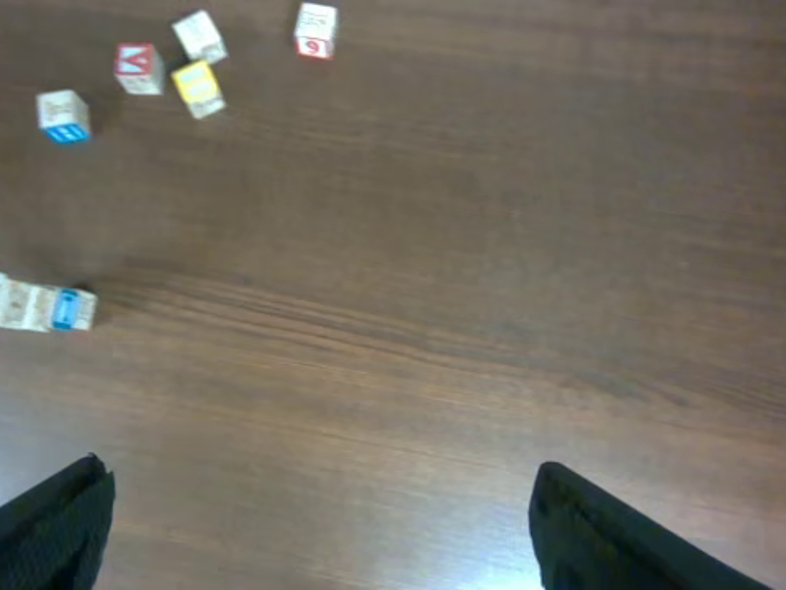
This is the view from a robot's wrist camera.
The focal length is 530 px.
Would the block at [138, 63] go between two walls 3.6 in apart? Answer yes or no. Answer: yes
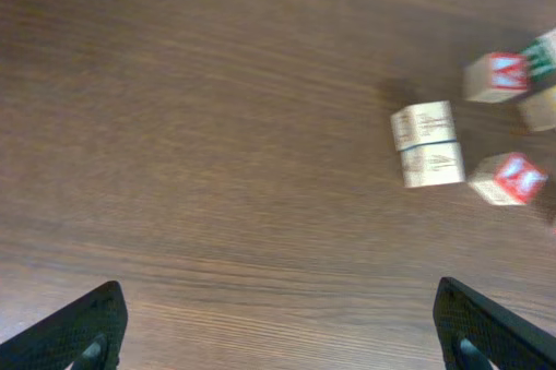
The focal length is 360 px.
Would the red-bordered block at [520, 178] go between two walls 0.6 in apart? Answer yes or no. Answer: no
